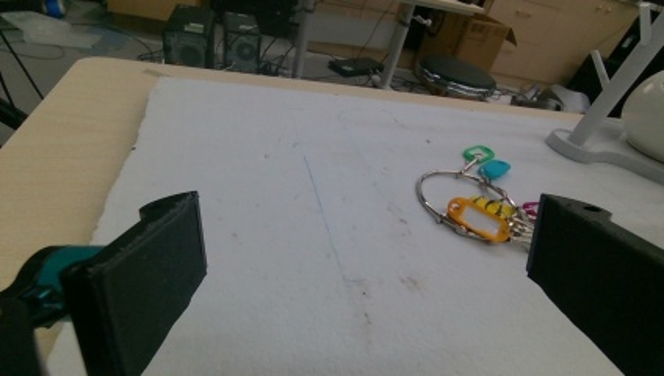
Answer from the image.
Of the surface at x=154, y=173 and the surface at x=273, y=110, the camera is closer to the surface at x=154, y=173.
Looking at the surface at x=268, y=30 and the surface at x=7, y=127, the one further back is the surface at x=268, y=30.
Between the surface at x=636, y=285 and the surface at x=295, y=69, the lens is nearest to the surface at x=636, y=285.
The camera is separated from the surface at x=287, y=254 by 208 mm.
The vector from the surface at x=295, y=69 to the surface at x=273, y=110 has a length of 1571 mm.
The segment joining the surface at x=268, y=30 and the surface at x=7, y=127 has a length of 1381 mm.
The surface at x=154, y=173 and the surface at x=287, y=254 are 114 mm apart.
